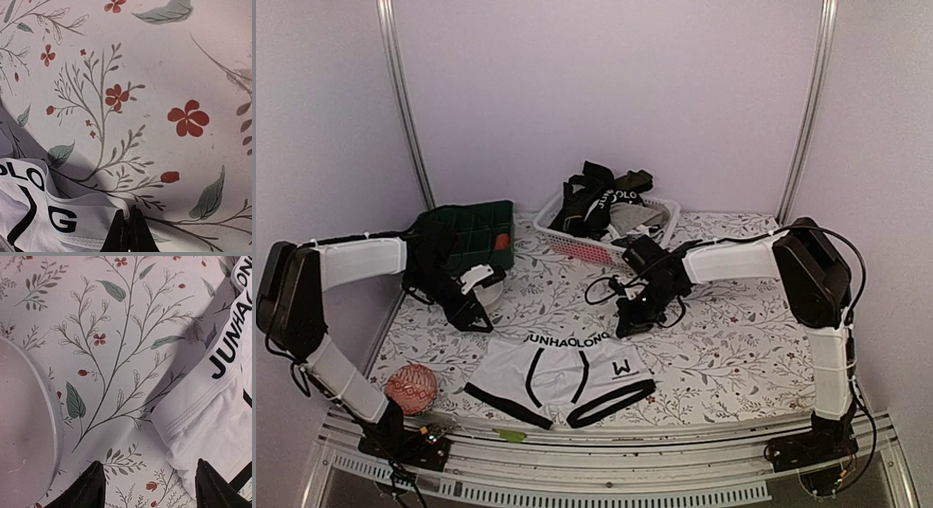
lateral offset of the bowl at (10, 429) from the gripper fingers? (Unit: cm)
left: 12.3
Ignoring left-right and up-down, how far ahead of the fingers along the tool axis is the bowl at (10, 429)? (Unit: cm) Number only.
2.6
